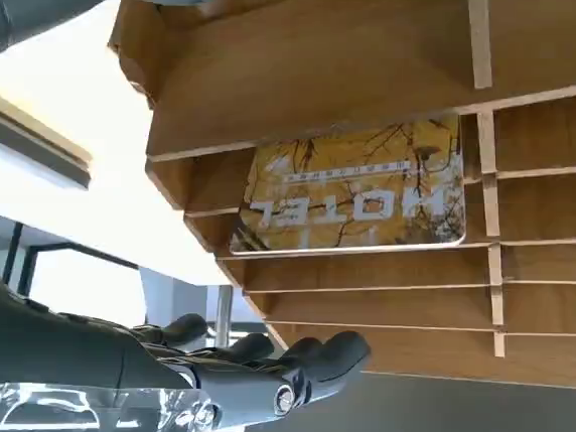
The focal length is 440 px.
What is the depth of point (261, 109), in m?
0.12
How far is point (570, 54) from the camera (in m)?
0.09
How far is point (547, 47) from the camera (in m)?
0.09
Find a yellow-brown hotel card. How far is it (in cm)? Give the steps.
Position in the image: (355, 188)
Edge pixels: (244, 192), (461, 178)
Apparent size = sqrt((461 - 244)^2 + (192 - 178)^2) = 217 px
Physical size ≈ 5.1 cm
Depth = focal length * physical size / apparent size = 440 * 5.1 / 217 = 10.3 cm
